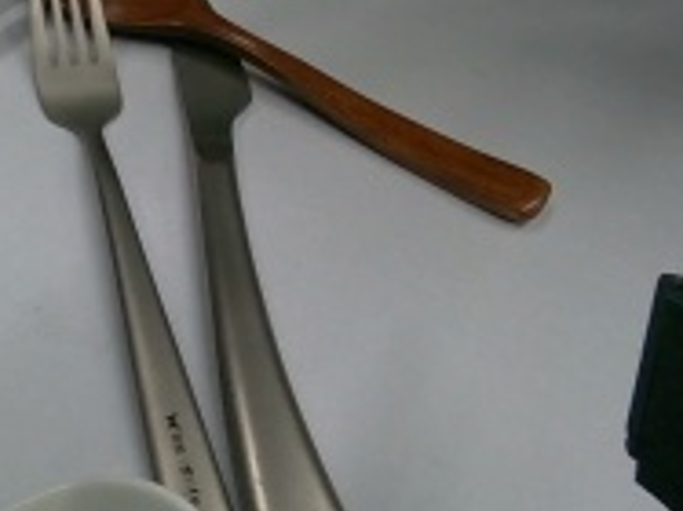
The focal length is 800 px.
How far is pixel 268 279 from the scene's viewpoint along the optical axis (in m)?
0.189

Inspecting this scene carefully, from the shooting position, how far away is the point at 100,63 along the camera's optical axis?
0.730 feet

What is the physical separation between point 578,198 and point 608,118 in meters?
0.044

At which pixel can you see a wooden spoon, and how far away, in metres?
[315, 82], 0.232 metres

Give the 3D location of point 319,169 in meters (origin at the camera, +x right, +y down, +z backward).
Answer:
(-0.007, -0.023, -0.220)

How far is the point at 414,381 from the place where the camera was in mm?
180

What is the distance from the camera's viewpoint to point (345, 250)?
202mm

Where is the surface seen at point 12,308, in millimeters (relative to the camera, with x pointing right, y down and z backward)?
(-72, 12, -166)

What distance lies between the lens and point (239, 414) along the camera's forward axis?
0.157 m

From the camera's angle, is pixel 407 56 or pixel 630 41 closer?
pixel 407 56

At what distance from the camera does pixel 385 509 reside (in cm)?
15.7

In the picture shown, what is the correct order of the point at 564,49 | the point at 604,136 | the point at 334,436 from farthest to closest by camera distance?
the point at 564,49 → the point at 604,136 → the point at 334,436

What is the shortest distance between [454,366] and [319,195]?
0.058 m

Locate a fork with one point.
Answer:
(107,177)

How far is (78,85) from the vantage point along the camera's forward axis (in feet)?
0.710

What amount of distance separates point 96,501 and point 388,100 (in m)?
0.162

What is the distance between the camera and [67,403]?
0.154m

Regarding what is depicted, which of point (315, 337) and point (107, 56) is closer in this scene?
point (315, 337)

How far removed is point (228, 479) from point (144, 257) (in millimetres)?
56
